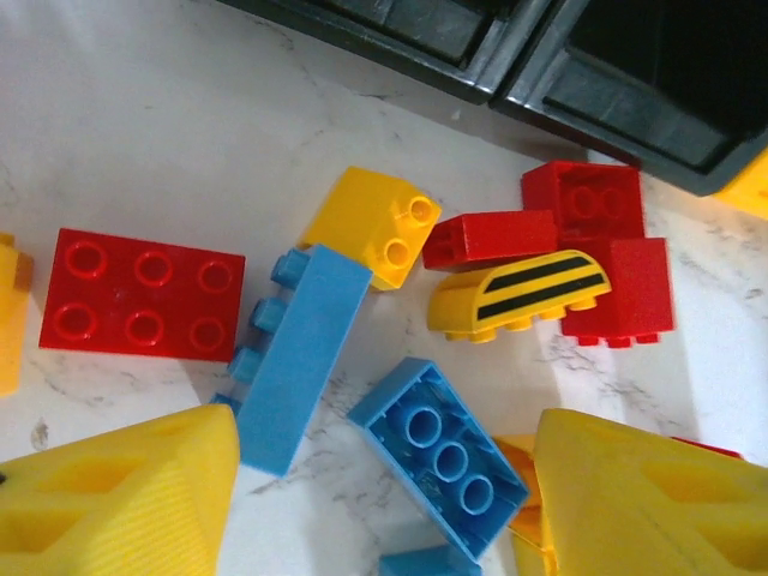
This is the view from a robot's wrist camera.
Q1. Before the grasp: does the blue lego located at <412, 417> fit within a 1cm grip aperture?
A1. nope

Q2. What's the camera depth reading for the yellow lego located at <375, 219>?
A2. Somewhere near 15cm.

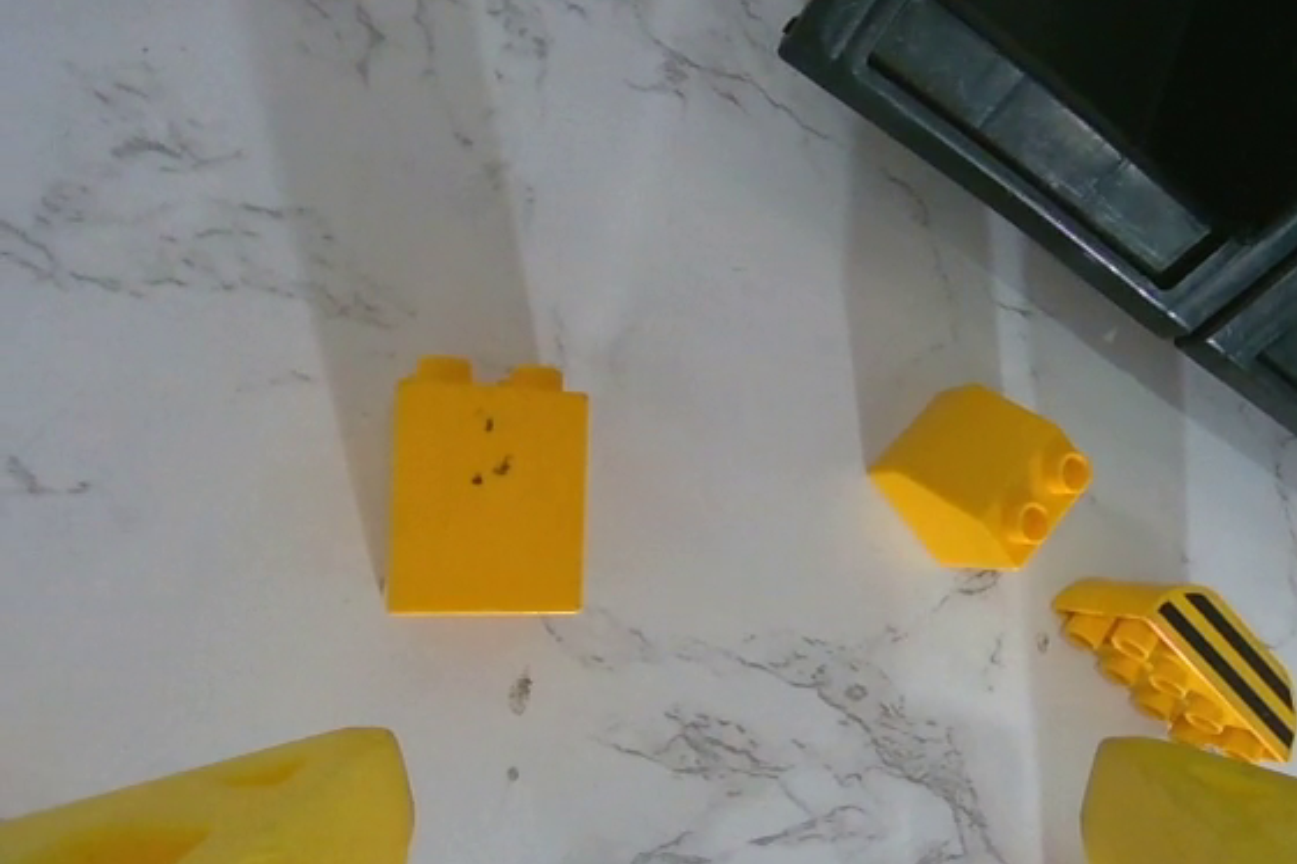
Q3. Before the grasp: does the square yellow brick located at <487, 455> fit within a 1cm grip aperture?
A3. nope

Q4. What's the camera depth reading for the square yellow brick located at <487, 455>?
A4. Somewhere near 15cm.

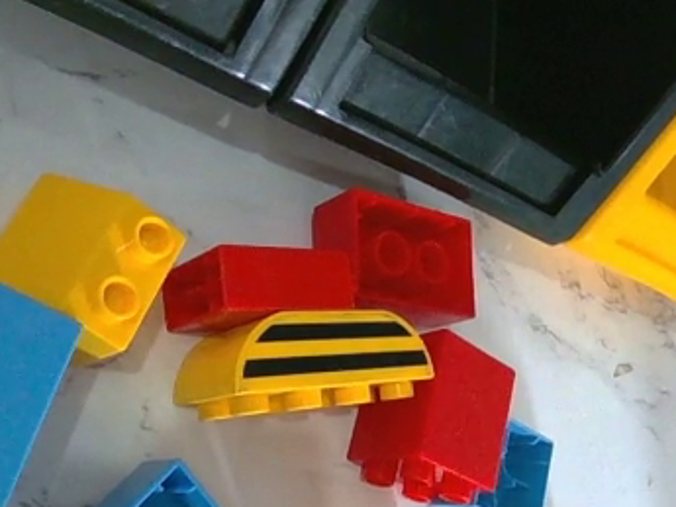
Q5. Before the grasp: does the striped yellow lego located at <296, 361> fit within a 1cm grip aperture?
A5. nope

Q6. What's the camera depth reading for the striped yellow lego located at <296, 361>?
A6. Somewhere near 18cm.

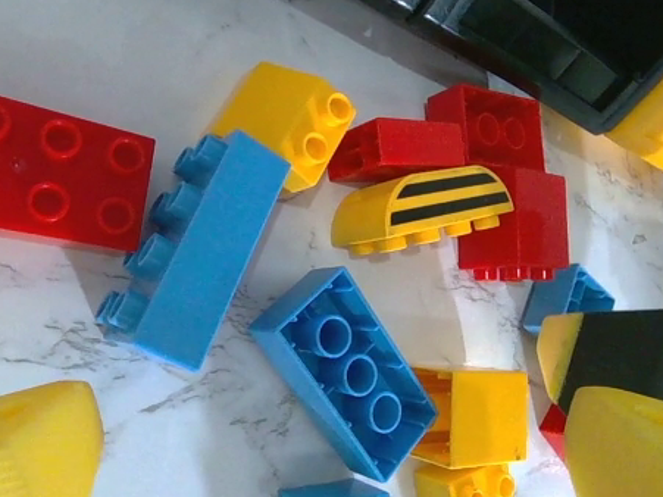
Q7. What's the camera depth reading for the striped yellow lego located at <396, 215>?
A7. Somewhere near 19cm.

